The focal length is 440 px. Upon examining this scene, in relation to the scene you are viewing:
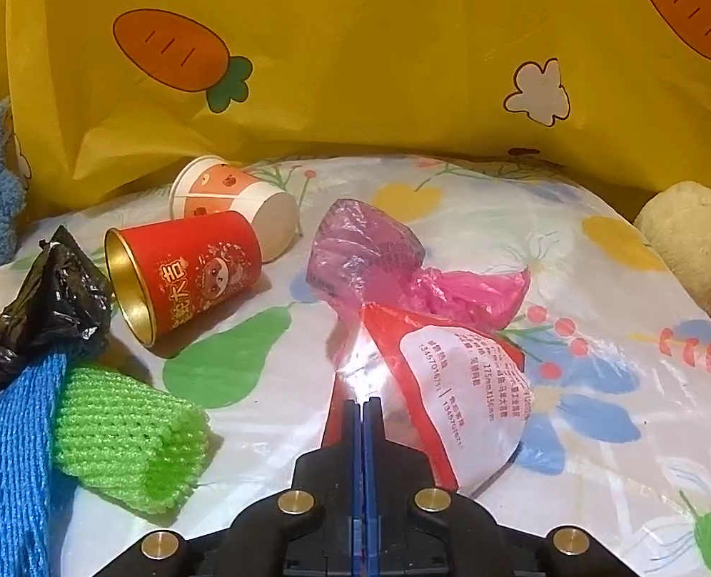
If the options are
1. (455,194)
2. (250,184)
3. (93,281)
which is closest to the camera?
(93,281)

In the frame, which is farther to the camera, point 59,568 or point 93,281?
point 93,281

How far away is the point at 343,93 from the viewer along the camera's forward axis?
371 millimetres

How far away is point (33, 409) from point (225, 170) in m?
0.215

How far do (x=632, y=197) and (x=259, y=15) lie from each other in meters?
0.419

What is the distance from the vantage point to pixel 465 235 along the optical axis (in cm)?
31.2

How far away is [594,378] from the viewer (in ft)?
0.660

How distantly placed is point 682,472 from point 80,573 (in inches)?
10.32

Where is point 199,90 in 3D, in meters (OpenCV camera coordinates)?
(-0.164, -0.211, 0.413)

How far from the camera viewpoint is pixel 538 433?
0.179 meters

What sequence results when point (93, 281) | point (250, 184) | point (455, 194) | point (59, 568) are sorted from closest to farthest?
point (59, 568) < point (93, 281) < point (250, 184) < point (455, 194)

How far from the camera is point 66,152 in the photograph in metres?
0.341

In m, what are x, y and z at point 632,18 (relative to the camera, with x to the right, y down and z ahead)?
(0.284, -0.284, 0.325)

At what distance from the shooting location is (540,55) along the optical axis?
29.9 cm

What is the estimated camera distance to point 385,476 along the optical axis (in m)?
0.087

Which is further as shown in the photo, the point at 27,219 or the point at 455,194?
the point at 27,219

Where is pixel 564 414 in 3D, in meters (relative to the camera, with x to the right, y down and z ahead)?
(0.099, 0.059, 0.185)

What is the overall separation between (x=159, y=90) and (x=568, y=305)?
431 mm

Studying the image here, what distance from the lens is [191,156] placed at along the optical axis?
16.84 inches

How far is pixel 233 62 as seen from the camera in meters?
0.395

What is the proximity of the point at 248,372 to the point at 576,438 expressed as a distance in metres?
0.165

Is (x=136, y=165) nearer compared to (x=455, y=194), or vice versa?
(x=455, y=194)

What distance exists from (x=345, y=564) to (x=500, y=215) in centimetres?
30.0
